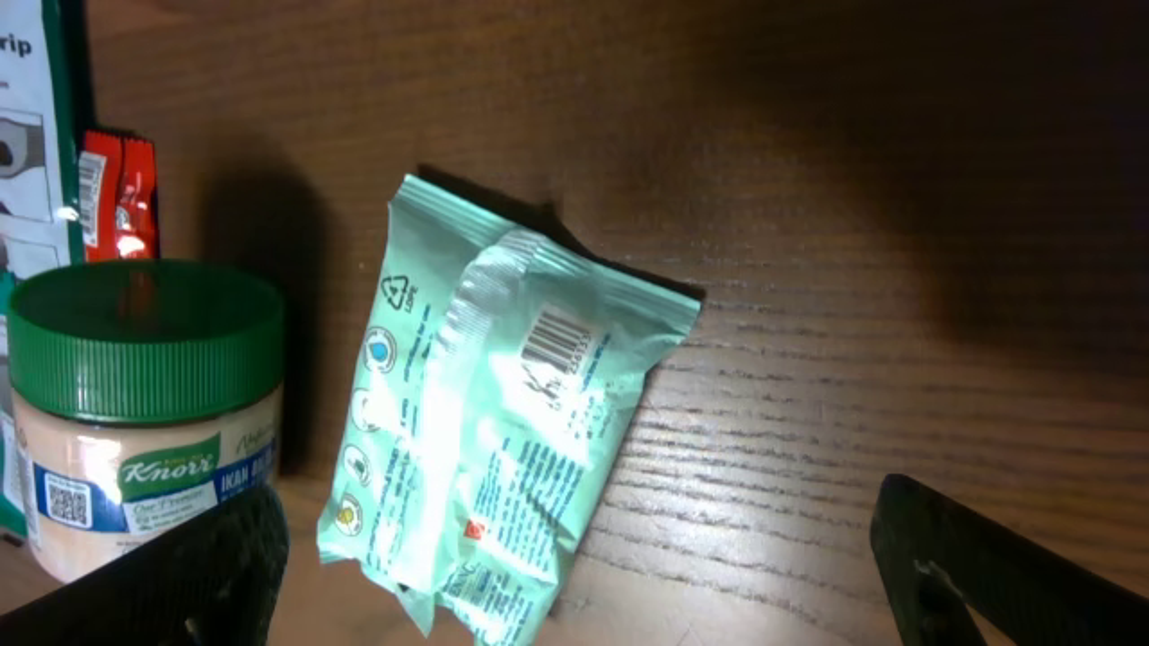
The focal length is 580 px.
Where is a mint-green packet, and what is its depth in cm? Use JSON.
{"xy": [505, 431], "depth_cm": 14.8}
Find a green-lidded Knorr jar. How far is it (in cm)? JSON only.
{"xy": [146, 422], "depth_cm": 15.0}
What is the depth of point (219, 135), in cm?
18.8
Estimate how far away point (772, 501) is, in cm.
14.7
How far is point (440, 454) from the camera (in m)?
0.16
